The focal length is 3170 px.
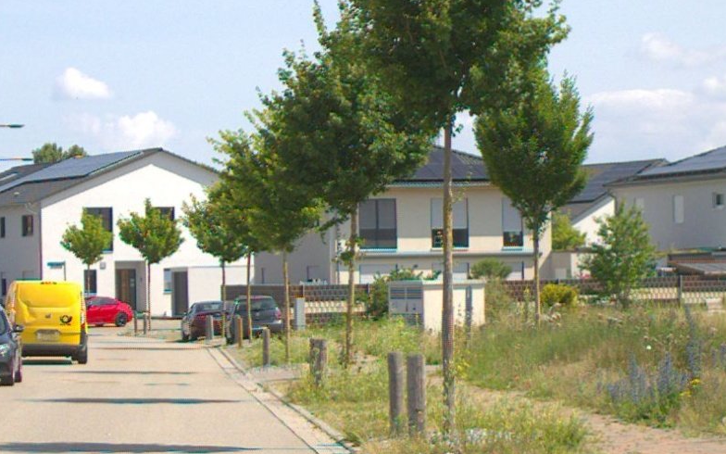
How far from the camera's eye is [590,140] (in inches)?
2348

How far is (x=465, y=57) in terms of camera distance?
30.7 meters

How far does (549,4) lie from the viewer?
30.5 meters

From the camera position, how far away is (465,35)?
30.2m

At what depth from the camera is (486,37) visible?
30441mm

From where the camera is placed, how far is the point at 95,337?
7517cm

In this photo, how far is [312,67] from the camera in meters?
46.3
